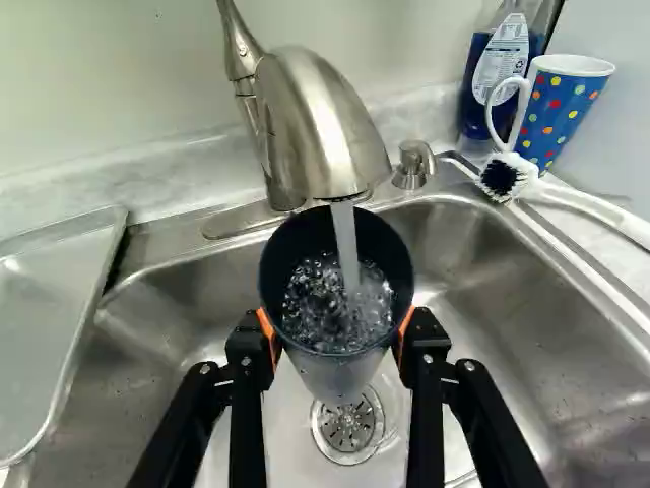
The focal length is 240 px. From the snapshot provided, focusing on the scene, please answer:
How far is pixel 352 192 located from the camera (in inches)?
4.14

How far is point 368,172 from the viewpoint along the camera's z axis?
0.348 ft

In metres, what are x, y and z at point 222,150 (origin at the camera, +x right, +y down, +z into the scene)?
(-0.167, -0.155, 0.364)

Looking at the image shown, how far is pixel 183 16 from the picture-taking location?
10.58 inches

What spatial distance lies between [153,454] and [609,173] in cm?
51.4

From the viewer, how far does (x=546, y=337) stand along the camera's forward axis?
30.2 cm

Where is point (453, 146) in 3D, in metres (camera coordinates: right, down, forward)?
(0.219, -0.197, 0.445)

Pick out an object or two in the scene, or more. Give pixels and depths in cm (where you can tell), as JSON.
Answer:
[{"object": "drain", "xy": [347, 426], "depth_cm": 36.7}, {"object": "cup", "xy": [331, 306]}]

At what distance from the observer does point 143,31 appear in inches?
10.53

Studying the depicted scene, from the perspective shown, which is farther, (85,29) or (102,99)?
(102,99)

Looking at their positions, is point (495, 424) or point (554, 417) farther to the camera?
point (554, 417)

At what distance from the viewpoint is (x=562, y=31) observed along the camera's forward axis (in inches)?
12.43

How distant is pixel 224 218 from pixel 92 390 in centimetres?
24.4

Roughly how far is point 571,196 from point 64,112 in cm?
66.4

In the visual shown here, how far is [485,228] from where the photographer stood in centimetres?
34.7

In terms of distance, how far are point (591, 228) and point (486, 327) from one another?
196 millimetres

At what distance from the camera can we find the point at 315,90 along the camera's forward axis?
109mm

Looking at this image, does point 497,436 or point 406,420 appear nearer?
point 497,436
